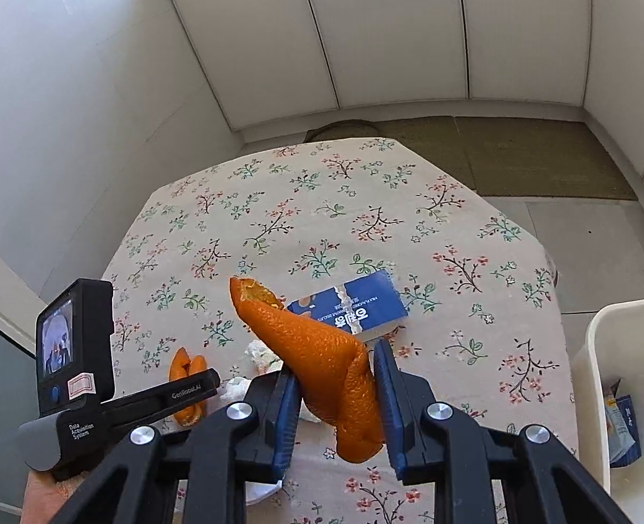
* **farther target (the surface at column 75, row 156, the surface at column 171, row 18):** surface at column 171, row 18
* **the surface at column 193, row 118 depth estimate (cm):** 87
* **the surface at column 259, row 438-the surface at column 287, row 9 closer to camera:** surface at column 259, row 438
